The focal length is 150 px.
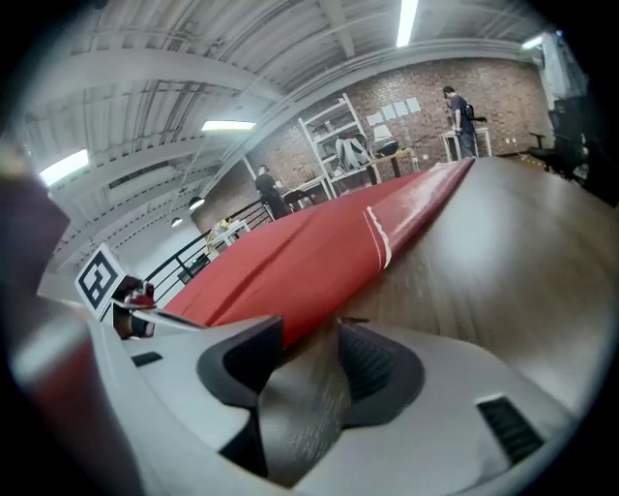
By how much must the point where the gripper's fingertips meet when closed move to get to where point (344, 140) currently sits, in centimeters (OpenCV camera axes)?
(38.9, -118.6, 125.5)

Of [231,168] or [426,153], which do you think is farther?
[231,168]

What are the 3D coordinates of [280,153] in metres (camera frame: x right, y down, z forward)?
(-0.749, -2.386, 3.390)

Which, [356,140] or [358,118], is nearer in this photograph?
[356,140]

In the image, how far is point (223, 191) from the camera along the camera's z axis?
471.3cm

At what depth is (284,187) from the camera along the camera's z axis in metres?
3.906

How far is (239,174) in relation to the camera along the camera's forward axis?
13.490 feet

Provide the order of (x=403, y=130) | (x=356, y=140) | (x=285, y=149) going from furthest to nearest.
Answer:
(x=285, y=149)
(x=403, y=130)
(x=356, y=140)

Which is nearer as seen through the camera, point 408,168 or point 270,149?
point 408,168

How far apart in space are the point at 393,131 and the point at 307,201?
2603 millimetres

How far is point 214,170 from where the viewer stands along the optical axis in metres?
4.307

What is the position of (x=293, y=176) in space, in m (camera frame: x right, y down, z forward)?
(-0.430, -1.816, 3.644)

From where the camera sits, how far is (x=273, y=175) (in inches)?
150.27

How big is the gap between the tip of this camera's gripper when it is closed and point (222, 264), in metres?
0.487

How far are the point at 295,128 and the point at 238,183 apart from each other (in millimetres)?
2569

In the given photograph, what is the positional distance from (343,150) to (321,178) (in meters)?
1.579

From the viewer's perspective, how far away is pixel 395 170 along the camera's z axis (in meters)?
1.666

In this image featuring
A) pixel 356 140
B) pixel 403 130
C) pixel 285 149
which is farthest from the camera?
pixel 285 149

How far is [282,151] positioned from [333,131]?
1.534 meters

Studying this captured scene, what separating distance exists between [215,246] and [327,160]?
2.903 metres

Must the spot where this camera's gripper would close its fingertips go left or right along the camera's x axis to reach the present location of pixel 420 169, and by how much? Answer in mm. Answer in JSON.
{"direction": "right", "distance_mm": 2394}

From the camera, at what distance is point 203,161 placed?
10.792ft

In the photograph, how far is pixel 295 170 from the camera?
3539 millimetres

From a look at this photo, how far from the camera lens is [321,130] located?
2353 millimetres

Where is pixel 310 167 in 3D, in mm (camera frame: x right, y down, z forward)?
(31, -1938, 3358)

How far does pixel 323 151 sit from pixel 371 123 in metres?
1.224
